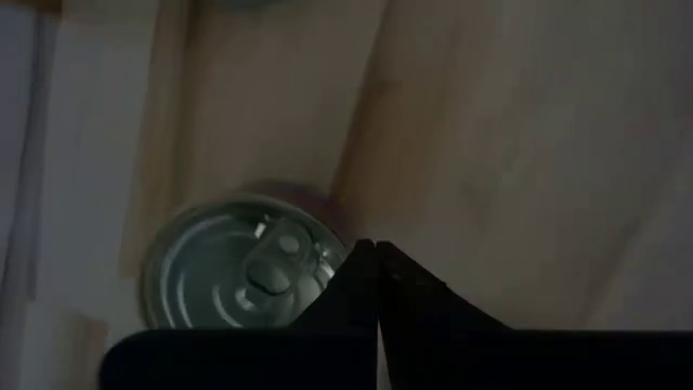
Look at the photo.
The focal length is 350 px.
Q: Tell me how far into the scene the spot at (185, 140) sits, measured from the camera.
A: 15.7 centimetres
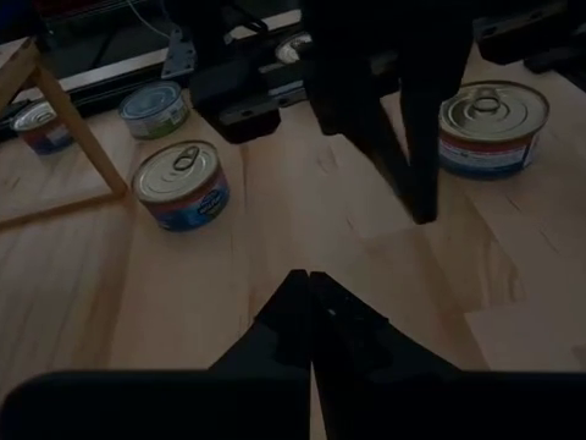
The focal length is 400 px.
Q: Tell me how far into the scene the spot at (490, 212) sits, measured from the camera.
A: 30.7 centimetres
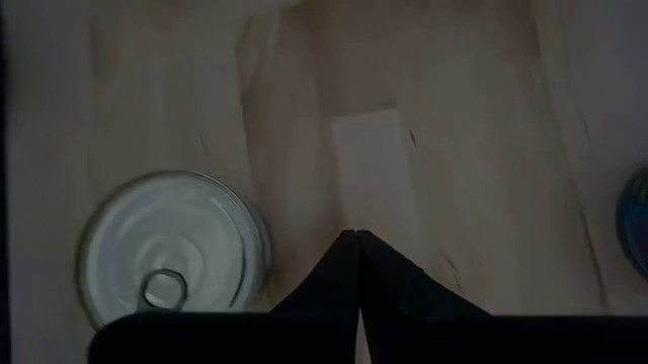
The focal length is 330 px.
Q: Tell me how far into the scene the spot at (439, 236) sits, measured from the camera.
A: 18.3 centimetres
